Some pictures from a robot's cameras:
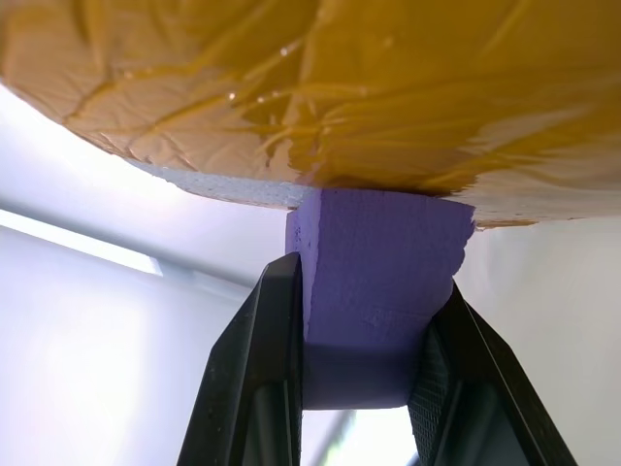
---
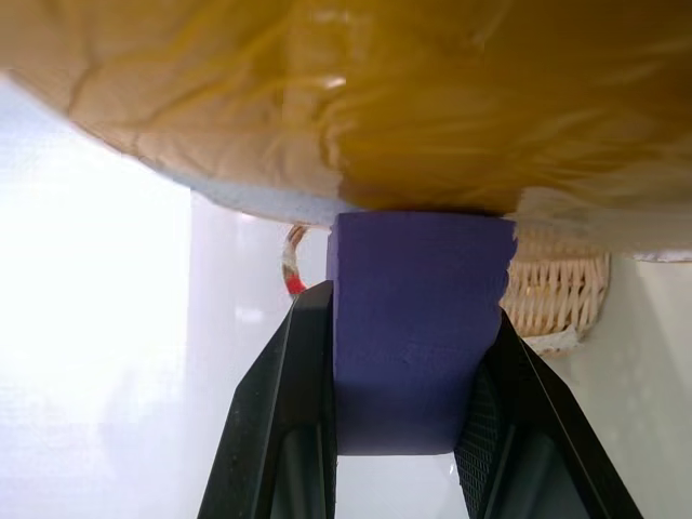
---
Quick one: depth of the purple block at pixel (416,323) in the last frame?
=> 2.6 inches
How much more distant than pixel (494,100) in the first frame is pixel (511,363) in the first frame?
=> 1.1 inches
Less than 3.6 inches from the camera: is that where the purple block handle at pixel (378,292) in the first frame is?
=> Yep
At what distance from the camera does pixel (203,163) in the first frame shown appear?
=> 2.5 inches
